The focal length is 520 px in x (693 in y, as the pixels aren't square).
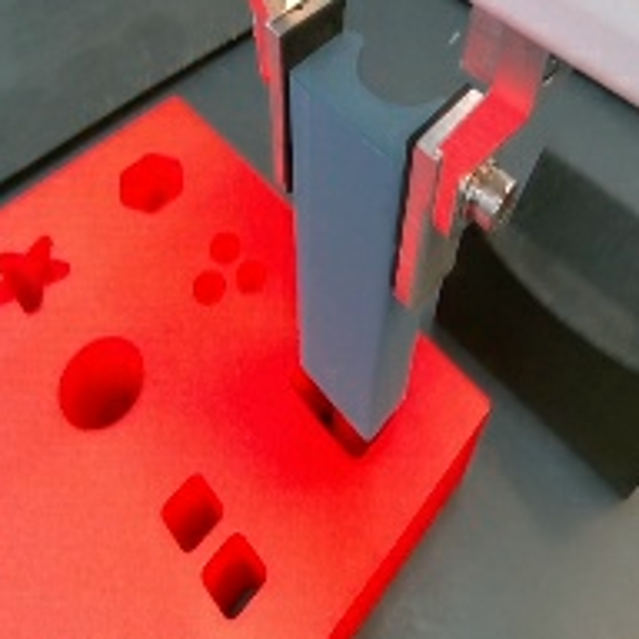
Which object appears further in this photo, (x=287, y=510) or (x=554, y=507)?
(x=554, y=507)

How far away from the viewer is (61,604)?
0.584ft

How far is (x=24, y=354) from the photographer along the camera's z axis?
0.226 metres

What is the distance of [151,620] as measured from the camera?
0.176m

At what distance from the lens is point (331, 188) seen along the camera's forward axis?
13.3 centimetres

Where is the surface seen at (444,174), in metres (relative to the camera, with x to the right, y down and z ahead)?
(0.026, -0.023, 0.108)

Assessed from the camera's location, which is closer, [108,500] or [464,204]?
[464,204]

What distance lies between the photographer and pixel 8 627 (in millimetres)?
175

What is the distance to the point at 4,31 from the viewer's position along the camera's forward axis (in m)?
0.339

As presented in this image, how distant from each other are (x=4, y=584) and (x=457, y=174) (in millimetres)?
182

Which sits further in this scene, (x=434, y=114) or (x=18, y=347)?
(x=18, y=347)

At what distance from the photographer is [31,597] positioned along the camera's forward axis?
0.179 meters

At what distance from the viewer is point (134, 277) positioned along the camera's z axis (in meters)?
0.247

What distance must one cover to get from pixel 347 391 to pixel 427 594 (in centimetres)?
9.5

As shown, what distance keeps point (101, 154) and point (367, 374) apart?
200 millimetres

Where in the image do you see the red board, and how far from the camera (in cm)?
[111, 524], 19.1 cm

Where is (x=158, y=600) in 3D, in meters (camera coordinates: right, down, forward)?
(-0.055, 0.073, 0.179)

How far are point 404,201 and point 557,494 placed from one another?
183mm
